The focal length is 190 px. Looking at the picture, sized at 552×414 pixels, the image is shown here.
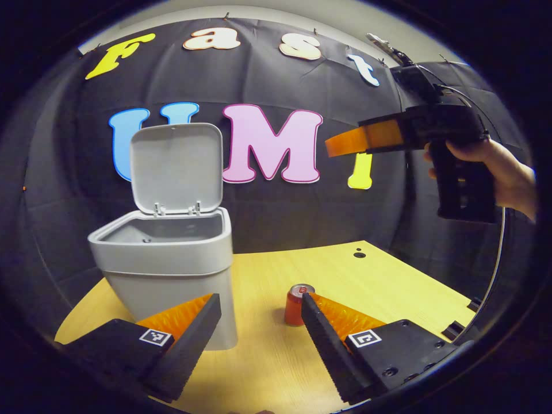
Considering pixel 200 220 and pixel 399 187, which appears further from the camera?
pixel 399 187

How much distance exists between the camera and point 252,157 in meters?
0.593

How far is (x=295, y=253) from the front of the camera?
75.0cm

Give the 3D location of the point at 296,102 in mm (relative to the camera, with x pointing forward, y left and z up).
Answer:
(566, -83, 433)

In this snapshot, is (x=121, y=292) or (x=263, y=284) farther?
(x=263, y=284)

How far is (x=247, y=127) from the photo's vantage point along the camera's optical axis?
553 millimetres

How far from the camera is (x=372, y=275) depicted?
57.0cm

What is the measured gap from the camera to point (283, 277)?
57.2cm

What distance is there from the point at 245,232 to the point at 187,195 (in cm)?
38.0

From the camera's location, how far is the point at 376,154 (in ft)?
2.393

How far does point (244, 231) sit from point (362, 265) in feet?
1.636

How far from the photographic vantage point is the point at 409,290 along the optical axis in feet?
1.479

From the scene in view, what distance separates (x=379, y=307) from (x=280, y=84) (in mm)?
886

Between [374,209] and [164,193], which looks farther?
[374,209]

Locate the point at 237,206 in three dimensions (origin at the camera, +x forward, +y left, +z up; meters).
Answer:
(0.643, 0.136, 0.004)

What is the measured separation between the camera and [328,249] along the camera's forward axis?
79.1 cm

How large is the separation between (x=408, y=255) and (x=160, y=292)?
1149 mm
